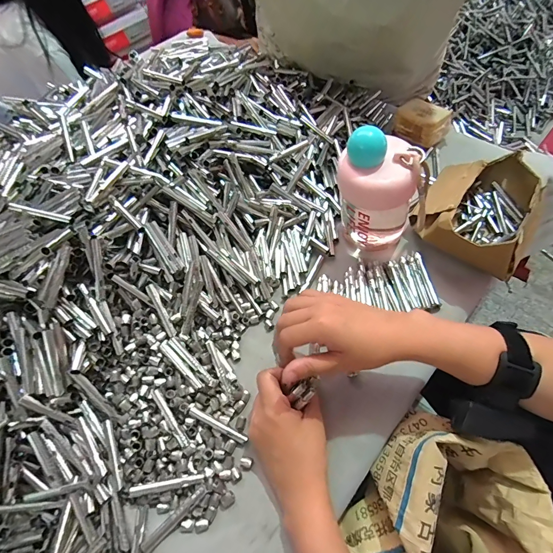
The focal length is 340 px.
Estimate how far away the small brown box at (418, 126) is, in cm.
56.9
